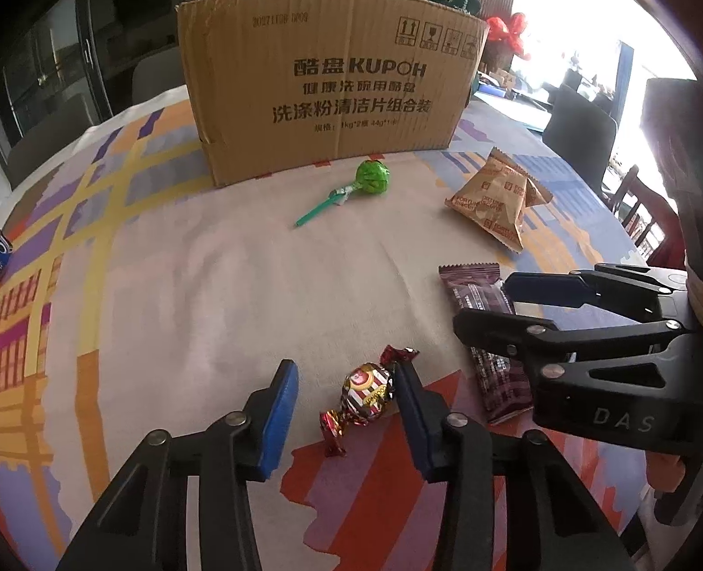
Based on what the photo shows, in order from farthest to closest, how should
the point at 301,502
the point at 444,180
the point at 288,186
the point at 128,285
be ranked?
the point at 444,180
the point at 288,186
the point at 128,285
the point at 301,502

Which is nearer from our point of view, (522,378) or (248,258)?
(522,378)

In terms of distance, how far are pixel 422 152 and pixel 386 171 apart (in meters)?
0.09

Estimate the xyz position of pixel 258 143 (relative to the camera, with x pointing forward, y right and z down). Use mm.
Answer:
(172, -66, -103)

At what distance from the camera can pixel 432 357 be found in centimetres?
13.3

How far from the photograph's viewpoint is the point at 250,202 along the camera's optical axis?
183 millimetres

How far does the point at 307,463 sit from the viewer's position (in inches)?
3.96

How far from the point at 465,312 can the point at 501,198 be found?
0.350ft

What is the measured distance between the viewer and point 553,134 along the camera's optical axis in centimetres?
95.9

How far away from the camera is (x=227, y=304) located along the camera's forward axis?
13.9 cm

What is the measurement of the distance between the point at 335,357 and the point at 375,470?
0.186ft

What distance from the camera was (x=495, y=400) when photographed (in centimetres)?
11.5

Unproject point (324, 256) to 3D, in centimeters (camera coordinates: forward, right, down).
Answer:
(16.1, -1.6, -1.7)

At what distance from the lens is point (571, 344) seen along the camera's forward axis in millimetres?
70

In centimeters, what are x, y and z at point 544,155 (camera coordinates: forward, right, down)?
(30.8, 29.1, -20.0)

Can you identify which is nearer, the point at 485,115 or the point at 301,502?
the point at 301,502

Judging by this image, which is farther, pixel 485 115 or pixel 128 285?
pixel 485 115

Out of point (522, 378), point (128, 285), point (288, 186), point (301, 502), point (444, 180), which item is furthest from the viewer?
point (444, 180)

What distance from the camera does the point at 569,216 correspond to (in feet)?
0.74

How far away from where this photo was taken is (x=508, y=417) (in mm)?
112

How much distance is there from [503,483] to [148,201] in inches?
12.43

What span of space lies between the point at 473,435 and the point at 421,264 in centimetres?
11.4

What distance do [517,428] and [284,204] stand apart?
0.662 feet
